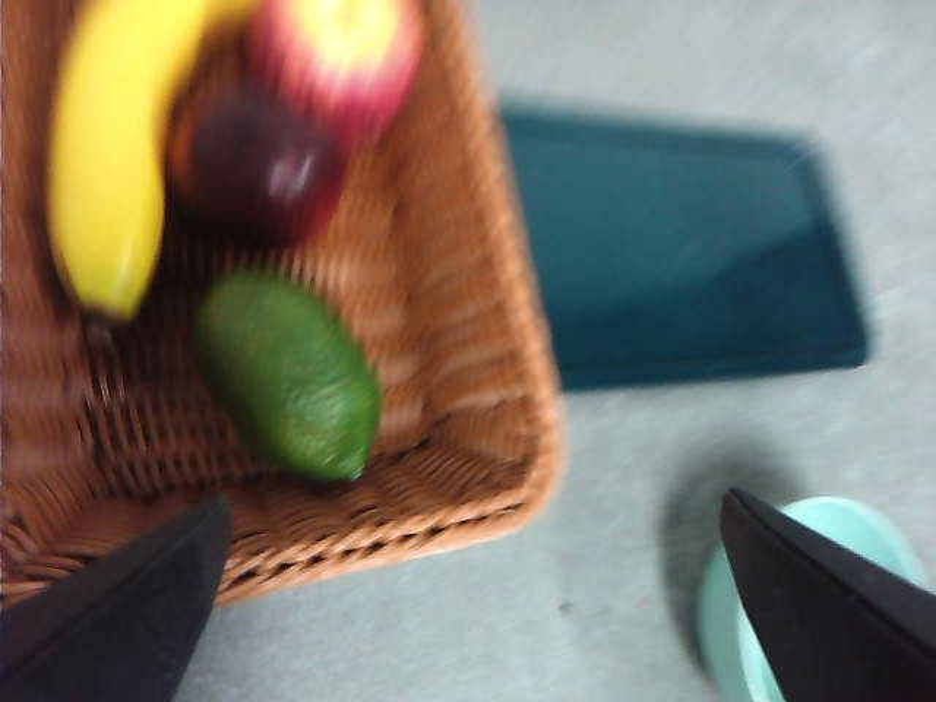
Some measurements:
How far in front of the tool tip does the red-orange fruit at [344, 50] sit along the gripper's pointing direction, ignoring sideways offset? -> 17.7 cm more.
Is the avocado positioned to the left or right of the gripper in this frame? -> Hmm, left.
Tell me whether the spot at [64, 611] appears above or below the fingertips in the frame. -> The spot at [64, 611] appears below the fingertips in the frame.
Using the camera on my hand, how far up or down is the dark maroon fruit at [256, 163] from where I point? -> Nudge it 5.1 cm up.
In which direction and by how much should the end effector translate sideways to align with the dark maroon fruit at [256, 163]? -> From here, 8.0 cm left.
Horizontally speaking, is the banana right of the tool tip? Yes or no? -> No
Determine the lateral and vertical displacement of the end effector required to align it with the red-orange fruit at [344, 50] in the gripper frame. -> Adjust 5.3 cm left and 9.0 cm up.
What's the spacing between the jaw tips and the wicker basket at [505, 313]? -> That's about 15.1 cm.
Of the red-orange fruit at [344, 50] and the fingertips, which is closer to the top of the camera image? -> The red-orange fruit at [344, 50] is closer to the top edge than the fingertips.
